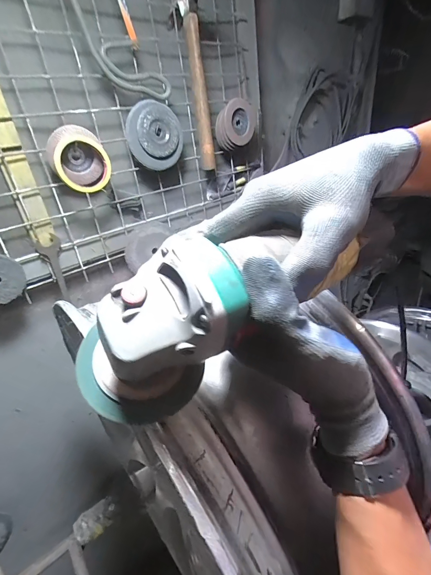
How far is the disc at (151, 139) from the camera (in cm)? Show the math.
Edges: (154, 100), (154, 171)
Actual span ≈ 14.6 cm
Span in pixels = 171 - 100 = 71 px
Focal length ≈ 300 px
Distance = focal length × actual span / span in pixels = 300 × 14.6 / 71 = 61.7 cm
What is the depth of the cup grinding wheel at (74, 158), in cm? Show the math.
Edges: (78, 125), (78, 192)
Actual span ≈ 12.0 cm
Span in pixels = 192 - 125 = 67 px
Distance = focal length × actual span / span in pixels = 300 × 12.0 / 67 = 53.7 cm
